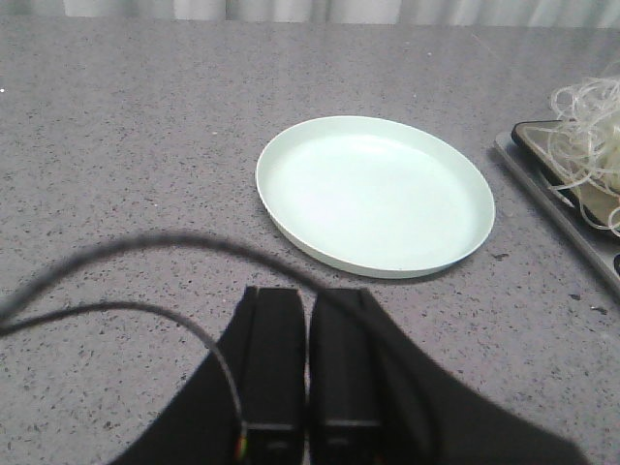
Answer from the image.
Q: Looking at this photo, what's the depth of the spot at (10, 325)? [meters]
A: 0.268 meters
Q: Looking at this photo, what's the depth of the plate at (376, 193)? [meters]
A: 0.384 meters
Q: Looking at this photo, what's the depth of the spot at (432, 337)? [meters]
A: 0.291 meters
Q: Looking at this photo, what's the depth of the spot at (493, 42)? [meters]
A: 0.669 meters
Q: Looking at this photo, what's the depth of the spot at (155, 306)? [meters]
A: 0.283 meters
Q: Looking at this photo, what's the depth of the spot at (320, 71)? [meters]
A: 0.543 meters
